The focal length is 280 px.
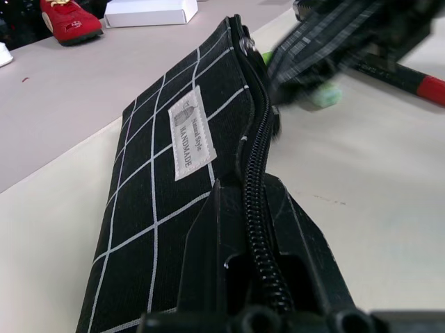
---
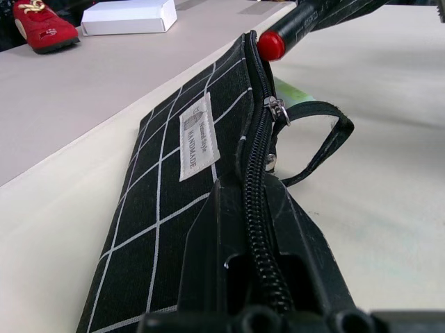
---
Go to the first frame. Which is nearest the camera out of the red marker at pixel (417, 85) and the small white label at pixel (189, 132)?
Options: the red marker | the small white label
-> the small white label
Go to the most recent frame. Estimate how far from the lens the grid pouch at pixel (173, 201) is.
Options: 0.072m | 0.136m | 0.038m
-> 0.136m
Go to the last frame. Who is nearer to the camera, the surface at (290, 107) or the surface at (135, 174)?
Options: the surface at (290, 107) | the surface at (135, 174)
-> the surface at (290, 107)
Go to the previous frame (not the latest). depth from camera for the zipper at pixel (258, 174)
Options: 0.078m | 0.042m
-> 0.078m
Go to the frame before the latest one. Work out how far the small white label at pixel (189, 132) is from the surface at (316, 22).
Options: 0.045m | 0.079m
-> 0.079m
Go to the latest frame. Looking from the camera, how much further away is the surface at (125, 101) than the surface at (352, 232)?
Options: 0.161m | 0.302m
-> 0.161m
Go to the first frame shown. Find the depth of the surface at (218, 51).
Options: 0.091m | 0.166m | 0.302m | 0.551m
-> 0.166m
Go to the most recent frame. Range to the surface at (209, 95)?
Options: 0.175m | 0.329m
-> 0.175m
